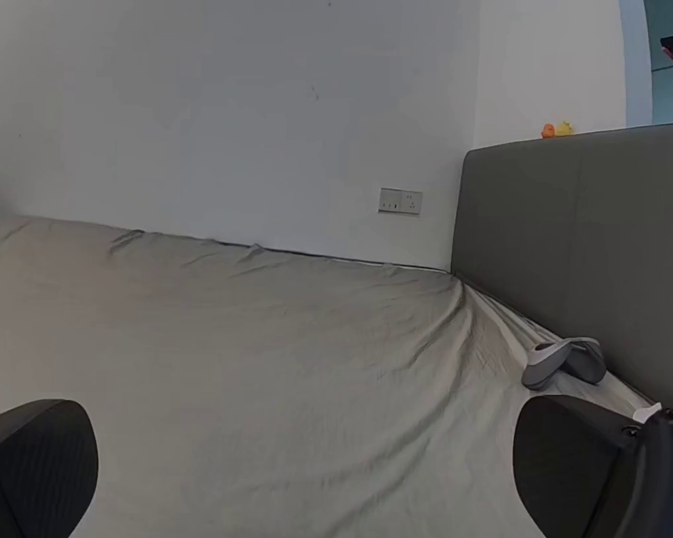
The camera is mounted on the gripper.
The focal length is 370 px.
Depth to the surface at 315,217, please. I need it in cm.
Roughly 145.1cm.
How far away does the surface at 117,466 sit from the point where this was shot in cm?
30.9cm from the camera.
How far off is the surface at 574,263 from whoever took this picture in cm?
The camera is 75.0cm from the surface at 574,263.
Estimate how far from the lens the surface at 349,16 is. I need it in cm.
Somewhere near 126.6cm.
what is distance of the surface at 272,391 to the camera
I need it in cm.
Roughly 51.5cm.
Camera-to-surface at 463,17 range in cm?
Depth: 130.0cm.
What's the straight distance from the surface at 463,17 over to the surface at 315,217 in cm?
Roughly 108.7cm.
